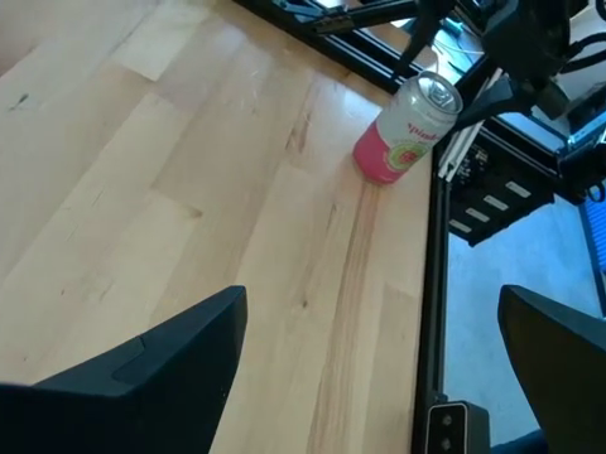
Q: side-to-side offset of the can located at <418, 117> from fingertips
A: 0.075 meters to the right to line up with the can located at <418, 117>.
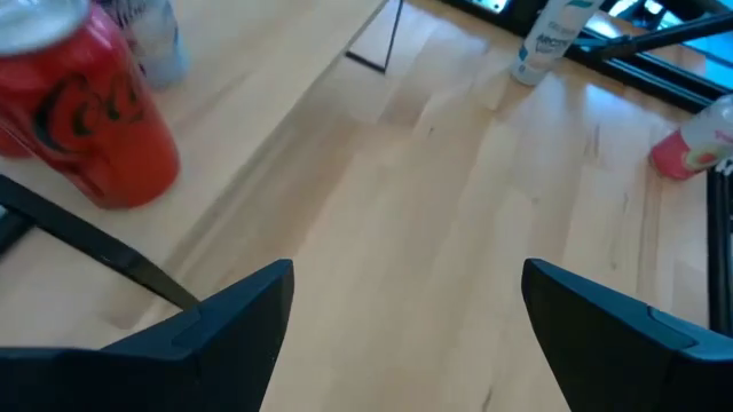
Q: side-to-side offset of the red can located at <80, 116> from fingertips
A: 0.141 meters to the left to line up with the red can located at <80, 116>.
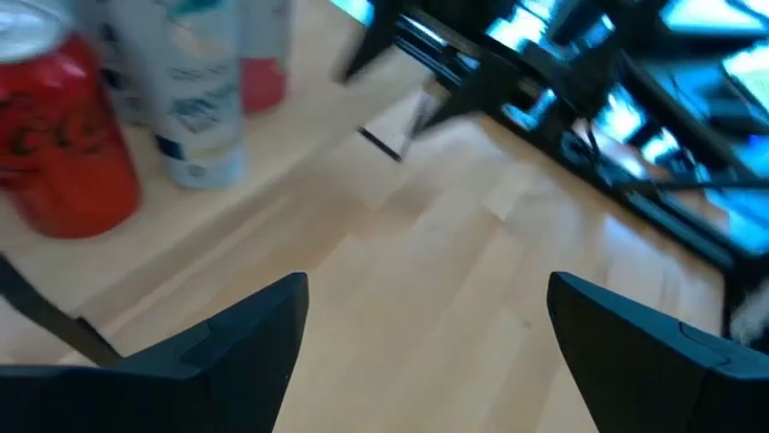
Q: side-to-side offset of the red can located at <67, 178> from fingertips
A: 0.173 meters to the left to line up with the red can located at <67, 178>.
